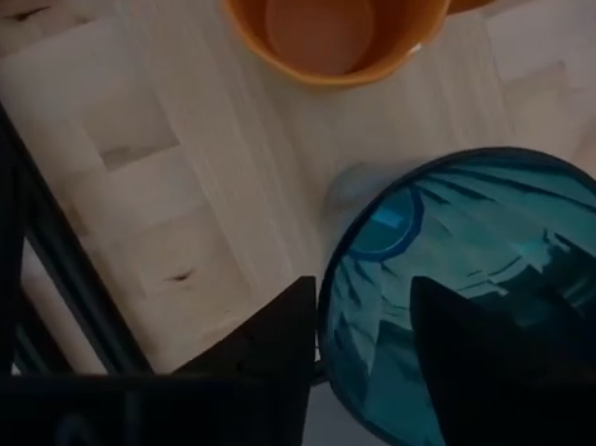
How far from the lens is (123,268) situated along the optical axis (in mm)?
315

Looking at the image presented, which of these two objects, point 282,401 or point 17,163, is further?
point 17,163

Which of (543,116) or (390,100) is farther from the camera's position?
(543,116)

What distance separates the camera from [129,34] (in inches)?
9.64

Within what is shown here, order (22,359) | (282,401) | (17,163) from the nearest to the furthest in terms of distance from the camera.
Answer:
(282,401) → (17,163) → (22,359)

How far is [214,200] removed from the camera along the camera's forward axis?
0.874 ft

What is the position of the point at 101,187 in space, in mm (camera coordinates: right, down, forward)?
(-139, -25, 301)

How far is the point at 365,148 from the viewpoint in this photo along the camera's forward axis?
0.853ft

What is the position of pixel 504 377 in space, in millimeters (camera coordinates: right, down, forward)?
(31, 23, 58)

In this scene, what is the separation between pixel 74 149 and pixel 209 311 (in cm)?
15.1

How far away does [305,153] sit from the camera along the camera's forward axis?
10.24 inches

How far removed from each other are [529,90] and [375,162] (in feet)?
0.459

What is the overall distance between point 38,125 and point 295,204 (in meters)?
0.185

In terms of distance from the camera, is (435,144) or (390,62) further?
(435,144)

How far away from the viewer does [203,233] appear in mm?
310

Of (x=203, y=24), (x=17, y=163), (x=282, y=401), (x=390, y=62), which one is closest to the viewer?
(x=282, y=401)

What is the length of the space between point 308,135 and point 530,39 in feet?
0.598

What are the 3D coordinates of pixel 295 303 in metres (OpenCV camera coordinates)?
(0.000, 0.017, 0.086)

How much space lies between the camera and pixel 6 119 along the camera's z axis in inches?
11.27

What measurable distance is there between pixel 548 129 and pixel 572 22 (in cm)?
7.7

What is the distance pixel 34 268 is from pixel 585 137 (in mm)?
427

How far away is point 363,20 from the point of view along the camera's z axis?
244mm

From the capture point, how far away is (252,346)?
0.219ft
